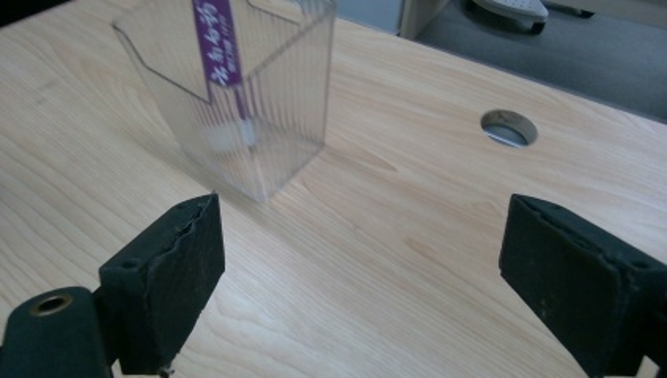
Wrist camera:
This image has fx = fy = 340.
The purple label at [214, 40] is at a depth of 22.8 cm.
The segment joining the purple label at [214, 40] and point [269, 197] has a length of 11.4 cm.
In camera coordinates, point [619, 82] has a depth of 133.8 cm.
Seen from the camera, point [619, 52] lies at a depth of 146.6 cm.
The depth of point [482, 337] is 19.8 cm.
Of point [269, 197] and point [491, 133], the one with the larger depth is point [491, 133].
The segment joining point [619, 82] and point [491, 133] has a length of 146.6 cm.
